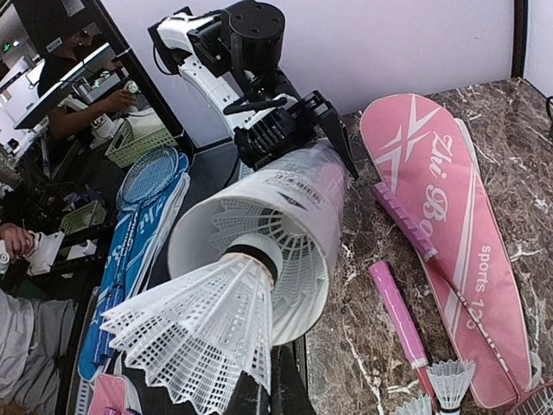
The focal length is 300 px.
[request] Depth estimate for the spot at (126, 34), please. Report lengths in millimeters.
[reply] 570 millimeters
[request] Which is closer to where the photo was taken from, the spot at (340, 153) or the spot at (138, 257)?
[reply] the spot at (340, 153)
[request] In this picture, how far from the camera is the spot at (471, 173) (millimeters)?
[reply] 453 millimeters
